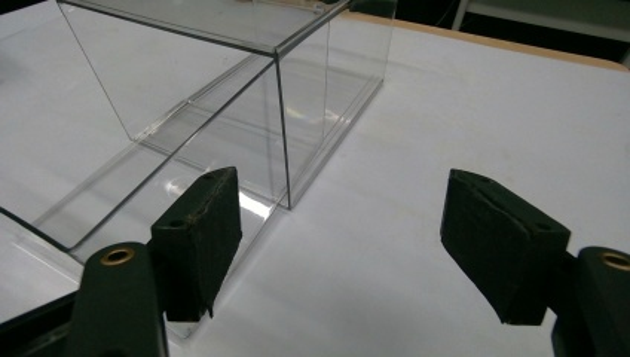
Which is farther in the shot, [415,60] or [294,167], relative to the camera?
[415,60]

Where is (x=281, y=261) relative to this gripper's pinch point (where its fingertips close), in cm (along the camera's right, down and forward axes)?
(-2.9, 4.3, 8.3)

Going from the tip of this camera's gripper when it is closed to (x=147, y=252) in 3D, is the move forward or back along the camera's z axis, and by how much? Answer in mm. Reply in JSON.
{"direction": "back", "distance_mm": 47}

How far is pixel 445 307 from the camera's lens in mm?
177

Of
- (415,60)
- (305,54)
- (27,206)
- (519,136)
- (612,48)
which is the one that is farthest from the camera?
(612,48)

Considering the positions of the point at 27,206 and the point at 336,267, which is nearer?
the point at 336,267

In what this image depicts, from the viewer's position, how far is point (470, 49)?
15.12 inches

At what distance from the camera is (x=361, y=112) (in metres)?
0.298

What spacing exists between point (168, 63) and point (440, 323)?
252mm

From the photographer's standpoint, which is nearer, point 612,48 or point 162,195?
point 162,195

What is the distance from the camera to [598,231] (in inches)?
8.35

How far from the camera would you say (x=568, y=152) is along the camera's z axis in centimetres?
26.3

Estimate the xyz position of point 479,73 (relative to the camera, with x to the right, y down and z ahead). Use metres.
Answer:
(0.177, -0.112, 0.345)

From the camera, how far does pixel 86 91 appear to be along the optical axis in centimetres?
32.4

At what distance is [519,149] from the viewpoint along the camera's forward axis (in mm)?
265

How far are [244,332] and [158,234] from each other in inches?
4.83

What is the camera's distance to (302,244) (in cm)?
20.3

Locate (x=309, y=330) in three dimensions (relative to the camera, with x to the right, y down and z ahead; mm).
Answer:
(-2, 80, 168)

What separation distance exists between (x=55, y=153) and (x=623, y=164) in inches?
17.94

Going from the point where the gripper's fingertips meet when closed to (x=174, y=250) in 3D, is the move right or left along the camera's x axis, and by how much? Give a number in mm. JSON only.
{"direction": "left", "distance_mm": 38}

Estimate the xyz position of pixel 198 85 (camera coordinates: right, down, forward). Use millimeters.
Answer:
(-101, -80, 280)

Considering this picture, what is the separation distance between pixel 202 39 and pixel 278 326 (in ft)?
0.492

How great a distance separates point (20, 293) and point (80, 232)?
0.142ft

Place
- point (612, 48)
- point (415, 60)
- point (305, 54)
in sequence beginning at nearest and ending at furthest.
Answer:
point (305, 54)
point (415, 60)
point (612, 48)

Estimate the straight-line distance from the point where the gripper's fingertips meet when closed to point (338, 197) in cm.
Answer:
11.7

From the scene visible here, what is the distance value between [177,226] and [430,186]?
204 millimetres

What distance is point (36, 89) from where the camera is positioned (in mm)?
329
